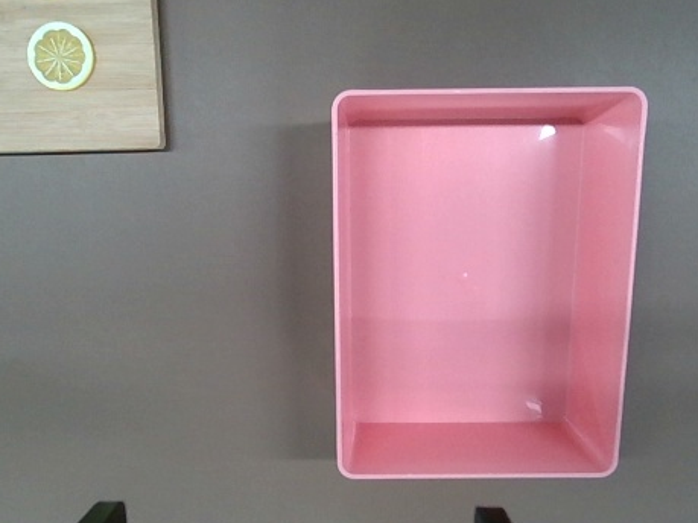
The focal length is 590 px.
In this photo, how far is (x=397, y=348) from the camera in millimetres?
584

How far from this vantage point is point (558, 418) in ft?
1.93

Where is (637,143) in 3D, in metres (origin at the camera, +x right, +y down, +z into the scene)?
(0.224, -0.091, 0.463)

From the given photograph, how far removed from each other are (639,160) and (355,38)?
26.6 centimetres

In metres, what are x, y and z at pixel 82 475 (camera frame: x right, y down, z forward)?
(-0.282, 0.227, 0.603)

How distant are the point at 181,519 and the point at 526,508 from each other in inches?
14.44

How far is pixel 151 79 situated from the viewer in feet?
1.78

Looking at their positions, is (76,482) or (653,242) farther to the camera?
(76,482)

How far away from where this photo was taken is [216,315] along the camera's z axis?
58.1 cm

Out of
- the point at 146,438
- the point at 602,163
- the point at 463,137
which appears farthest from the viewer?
the point at 146,438

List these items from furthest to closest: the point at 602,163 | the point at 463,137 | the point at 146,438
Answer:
the point at 146,438, the point at 463,137, the point at 602,163

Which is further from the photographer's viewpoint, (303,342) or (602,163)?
(303,342)

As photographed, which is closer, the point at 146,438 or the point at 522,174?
the point at 522,174

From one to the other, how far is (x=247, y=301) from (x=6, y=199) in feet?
0.83

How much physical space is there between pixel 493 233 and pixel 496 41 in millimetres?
173

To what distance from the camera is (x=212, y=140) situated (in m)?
0.56

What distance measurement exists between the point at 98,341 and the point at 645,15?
601mm

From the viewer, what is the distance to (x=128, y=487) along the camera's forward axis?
60.5 cm

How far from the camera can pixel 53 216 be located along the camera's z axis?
0.57 m

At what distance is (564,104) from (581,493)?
391 millimetres

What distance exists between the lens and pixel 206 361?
587 millimetres

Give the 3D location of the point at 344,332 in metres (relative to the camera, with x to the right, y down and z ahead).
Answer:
(-0.004, 0.063, 0.517)

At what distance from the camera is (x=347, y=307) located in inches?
21.67
